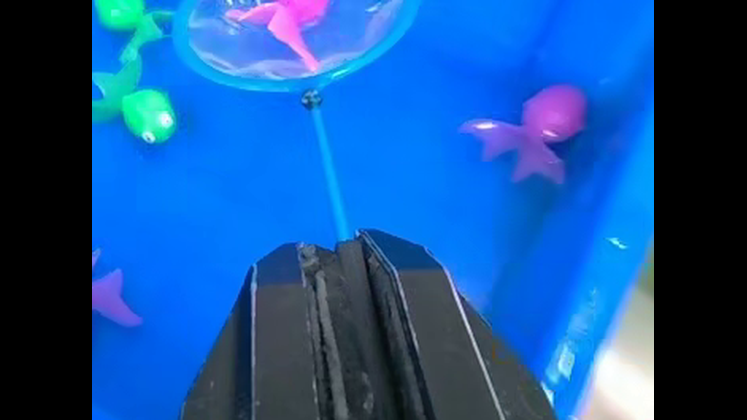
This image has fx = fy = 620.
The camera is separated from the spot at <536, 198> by 212mm.
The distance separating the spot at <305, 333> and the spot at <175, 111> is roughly 184mm.
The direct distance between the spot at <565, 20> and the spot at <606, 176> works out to 80mm.
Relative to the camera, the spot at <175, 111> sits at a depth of 228mm.
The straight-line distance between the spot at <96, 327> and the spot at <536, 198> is 150mm.
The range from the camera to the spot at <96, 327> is 192mm.
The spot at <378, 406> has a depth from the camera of 63mm.
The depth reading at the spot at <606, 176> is 168mm.
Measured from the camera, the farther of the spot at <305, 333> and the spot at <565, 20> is the spot at <565, 20>.
